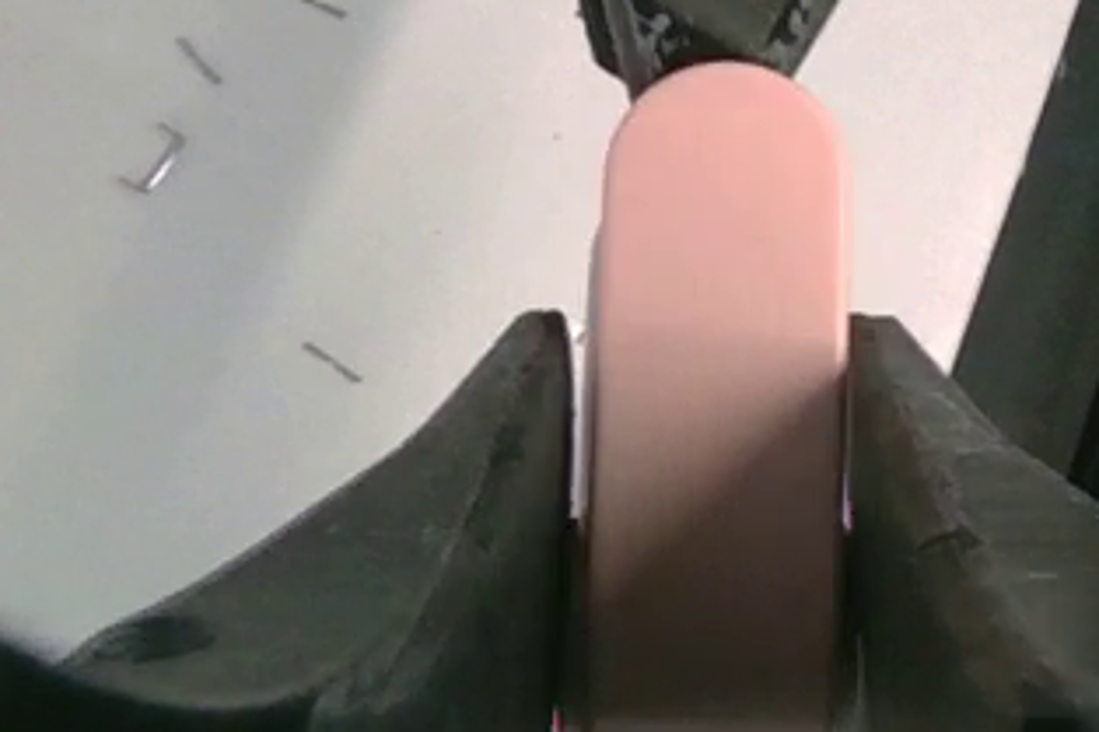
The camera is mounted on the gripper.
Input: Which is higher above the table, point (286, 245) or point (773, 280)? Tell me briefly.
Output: Point (773, 280) is higher.
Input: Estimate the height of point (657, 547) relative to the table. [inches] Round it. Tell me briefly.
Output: Its height is 6 in.
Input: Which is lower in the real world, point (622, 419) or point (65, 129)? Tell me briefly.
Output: It's point (65, 129).
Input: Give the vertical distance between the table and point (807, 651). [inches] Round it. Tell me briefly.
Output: It's 6 in up.
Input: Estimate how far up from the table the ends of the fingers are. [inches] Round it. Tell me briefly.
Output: The tips are 5 in up.
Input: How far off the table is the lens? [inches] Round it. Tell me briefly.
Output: The camera is at 11 in.
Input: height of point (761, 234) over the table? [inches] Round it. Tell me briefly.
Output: Its height is 6 in.
